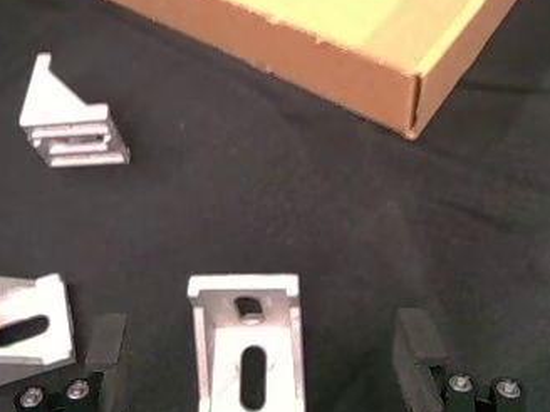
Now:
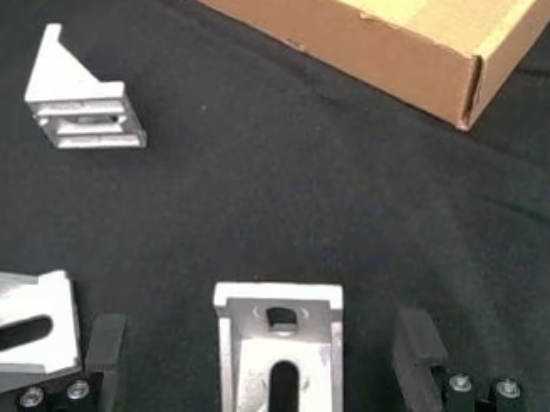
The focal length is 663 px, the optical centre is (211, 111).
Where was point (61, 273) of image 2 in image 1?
[55, 277]
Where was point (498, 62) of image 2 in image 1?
[437, 78]
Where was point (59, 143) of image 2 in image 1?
[51, 161]
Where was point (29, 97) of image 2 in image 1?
[23, 122]
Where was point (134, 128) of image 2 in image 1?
[119, 146]
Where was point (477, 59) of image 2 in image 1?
[416, 76]
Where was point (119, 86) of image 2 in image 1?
[104, 109]
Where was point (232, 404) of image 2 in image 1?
[207, 384]
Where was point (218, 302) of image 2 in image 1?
[192, 293]
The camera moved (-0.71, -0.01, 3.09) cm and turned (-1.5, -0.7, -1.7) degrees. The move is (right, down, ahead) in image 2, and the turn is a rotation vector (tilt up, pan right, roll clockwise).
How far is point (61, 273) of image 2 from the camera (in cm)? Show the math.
Match in image 1: (55, 277)
Lens distortion: small
Corrected for the turn = (55, 277) rotated by (1.5, 0.7, 1.7) degrees = (60, 254)
Shift in y = 254 - 273 = -19 px
Pixels from centre = 254 - 111 = 143 px
Depth = (focal length * move down - pixels from centre * move ahead) / shift = (663 * (-0.01) - 143 * 3.09) / (-19) = (-6.63 - 441.87) / (-19) = -448.5 / (-19) = 23.6 cm
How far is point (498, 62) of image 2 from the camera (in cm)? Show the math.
Match in image 1: (437, 78)
Lens distortion: small
Corrected for the turn = (437, 78) rotated by (1.5, 0.7, 1.7) degrees = (448, 67)
Shift in x = 448 - 498 = -50 px
Pixels from centre = 448 - 211 = 237 px
Depth = (focal length * move right - pixels from centre * move ahead) / shift = (663 * (-0.71) - 237 * 3.09) / (-50) = (-470.73 - 732.33) / (-50) = -1203.06 / (-50) = 24.1 cm
